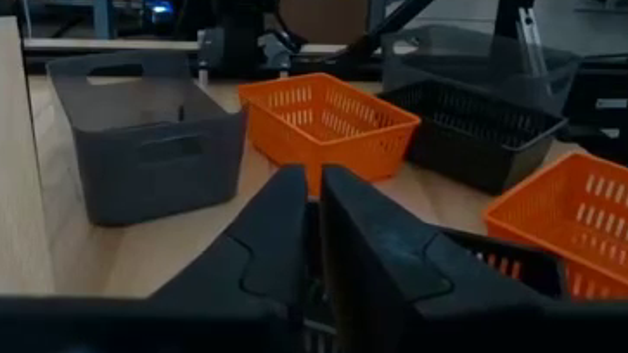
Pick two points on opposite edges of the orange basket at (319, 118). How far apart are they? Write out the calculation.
Physical size ≈ 16.5 cm
Edge pixels: (241, 98), (396, 170)
Size in the image = √((396 - 241)² + (170 - 98)²) = 171 px
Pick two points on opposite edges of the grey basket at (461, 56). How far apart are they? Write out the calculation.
Physical size ≈ 22.0 cm
Edge pixels: (382, 53), (573, 79)
Size in the image = √((573 - 382)² + (79 - 53)²) = 193 px
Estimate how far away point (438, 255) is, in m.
0.069
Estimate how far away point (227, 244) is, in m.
0.071
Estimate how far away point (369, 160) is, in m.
0.492
